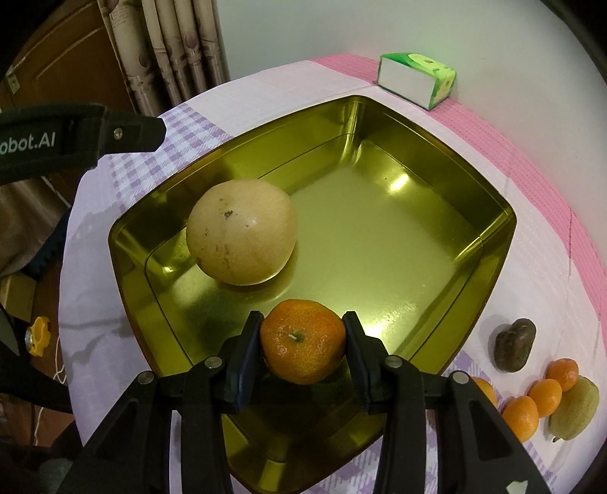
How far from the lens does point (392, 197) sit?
17.6 cm

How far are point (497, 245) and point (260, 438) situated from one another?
206mm

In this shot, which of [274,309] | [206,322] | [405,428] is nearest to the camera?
[405,428]

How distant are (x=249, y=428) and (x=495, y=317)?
192 mm

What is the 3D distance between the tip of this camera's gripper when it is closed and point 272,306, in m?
0.02

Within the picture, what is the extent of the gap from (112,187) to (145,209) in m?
0.14

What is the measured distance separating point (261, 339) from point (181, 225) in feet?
0.37

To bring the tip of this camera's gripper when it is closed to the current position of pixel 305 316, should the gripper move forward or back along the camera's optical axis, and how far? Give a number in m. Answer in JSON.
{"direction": "back", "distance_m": 0.029}

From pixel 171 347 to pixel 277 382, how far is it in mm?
65

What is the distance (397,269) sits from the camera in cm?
15.0

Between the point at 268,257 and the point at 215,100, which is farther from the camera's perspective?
the point at 215,100

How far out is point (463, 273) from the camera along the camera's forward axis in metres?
0.15

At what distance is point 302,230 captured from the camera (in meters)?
0.16

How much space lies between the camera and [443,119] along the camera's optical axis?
249 millimetres

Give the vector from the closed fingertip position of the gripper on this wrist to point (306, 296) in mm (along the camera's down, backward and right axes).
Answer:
(-13, -14, 2)

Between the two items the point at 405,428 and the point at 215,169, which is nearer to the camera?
the point at 405,428

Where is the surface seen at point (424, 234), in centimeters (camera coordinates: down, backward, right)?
(-1.9, -16.2, 9.4)

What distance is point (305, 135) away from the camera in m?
0.18

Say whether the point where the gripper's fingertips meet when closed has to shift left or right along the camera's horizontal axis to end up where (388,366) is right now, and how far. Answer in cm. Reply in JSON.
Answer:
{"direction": "right", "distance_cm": 2.9}

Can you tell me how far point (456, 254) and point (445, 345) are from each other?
0.09 m

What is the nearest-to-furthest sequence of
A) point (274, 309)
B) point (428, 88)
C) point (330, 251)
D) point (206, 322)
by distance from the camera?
1. point (274, 309)
2. point (206, 322)
3. point (330, 251)
4. point (428, 88)

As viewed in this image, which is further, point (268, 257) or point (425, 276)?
point (425, 276)

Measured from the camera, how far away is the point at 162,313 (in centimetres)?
13.5

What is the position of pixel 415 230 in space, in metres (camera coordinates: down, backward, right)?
(-0.022, -0.163, 0.087)

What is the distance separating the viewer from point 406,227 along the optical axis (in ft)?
0.54

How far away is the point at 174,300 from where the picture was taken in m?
0.14

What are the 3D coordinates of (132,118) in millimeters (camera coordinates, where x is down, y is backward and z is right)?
(-62, -69, -75)
